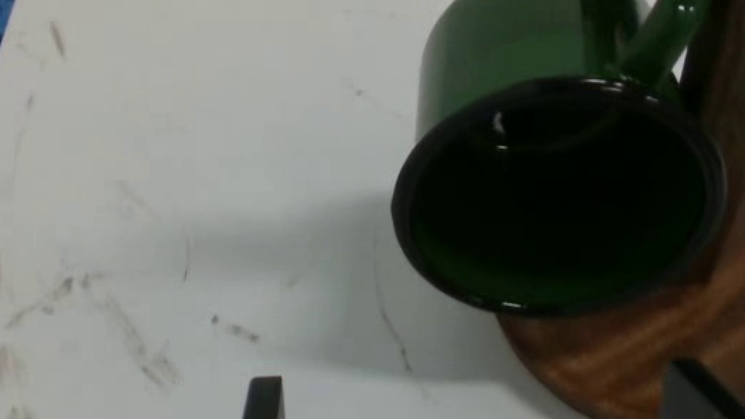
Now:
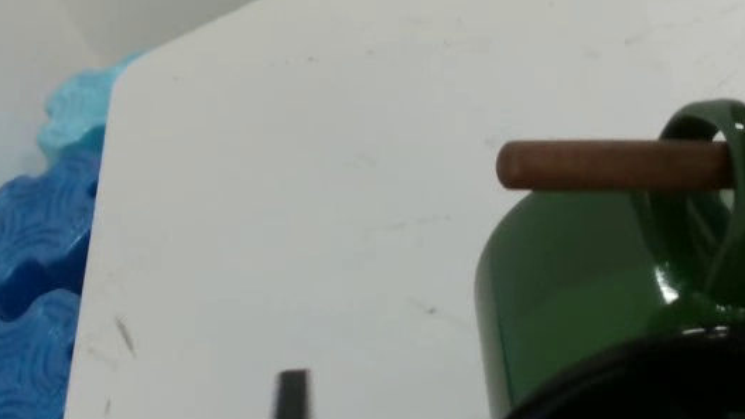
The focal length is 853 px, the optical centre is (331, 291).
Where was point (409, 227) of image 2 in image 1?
[356, 14]
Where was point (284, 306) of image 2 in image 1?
[223, 54]
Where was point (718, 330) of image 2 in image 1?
[616, 85]
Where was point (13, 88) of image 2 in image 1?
out of view
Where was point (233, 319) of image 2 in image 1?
[171, 53]
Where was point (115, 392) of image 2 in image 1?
[39, 89]
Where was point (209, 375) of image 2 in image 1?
[138, 97]
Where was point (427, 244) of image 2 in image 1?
[369, 34]
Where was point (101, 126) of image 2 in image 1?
out of view
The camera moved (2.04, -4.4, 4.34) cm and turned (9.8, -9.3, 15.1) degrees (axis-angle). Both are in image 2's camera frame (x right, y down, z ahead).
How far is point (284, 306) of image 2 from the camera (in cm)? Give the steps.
Same point in image 1: (223, 54)
Lens distortion: small
With the camera's turn undone = (223, 54) rotated by (-9.8, 9.3, -15.1) degrees = (325, 223)
Disparity in y = 223 - 306 = -83 px
Pixels from centre = 223 - 291 = -68 px
Depth = (focal length * move down - pixels from centre * move ahead) / disparity = (853 * (-4.4) - (-68) * 4.34) / (-83) = (-3753.2 - (-295.12)) / (-83) = -3458.08 / (-83) = 41.7 cm
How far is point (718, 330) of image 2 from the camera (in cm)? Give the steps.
Same point in image 1: (616, 85)
Lens distortion: small
With the camera's turn undone = (616, 85) rotated by (-9.8, 9.3, -15.1) degrees = (717, 138)
Disparity in y = 138 - 330 = -192 px
Pixels from centre = 138 - 291 = -153 px
Depth = (focal length * move down - pixels from centre * move ahead) / disparity = (853 * (-4.4) - (-153) * 4.34) / (-192) = (-3753.2 - (-664.02)) / (-192) = -3089.18 / (-192) = 16.1 cm
